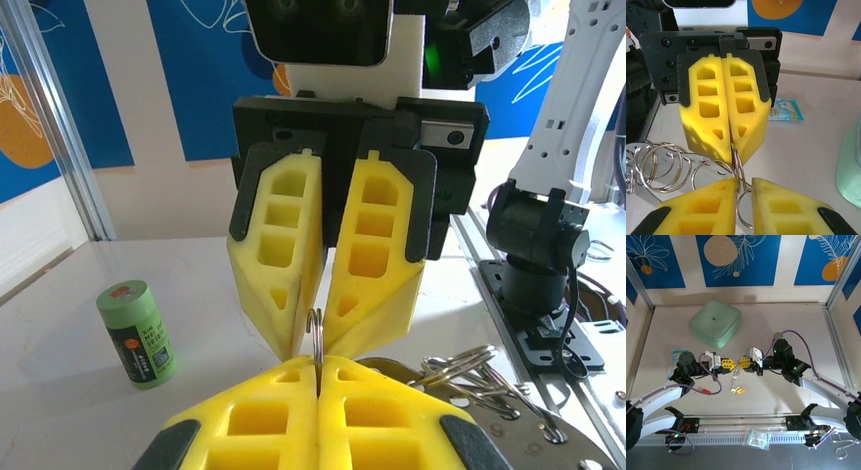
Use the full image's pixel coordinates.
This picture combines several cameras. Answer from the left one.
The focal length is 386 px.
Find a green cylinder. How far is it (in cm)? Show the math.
Pixel: (137, 332)
Opposite edges: (117, 283), (159, 384)
Span in pixels = sqrt((159 - 117)^2 + (384 - 283)^2) = 109 px
True span ≈ 11.4 cm
Depth = focal length * true span / span in pixels = 386 * 11.4 / 109 = 40.4 cm
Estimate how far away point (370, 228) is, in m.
0.119
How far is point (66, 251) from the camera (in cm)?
76.3
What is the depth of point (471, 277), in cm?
52.1
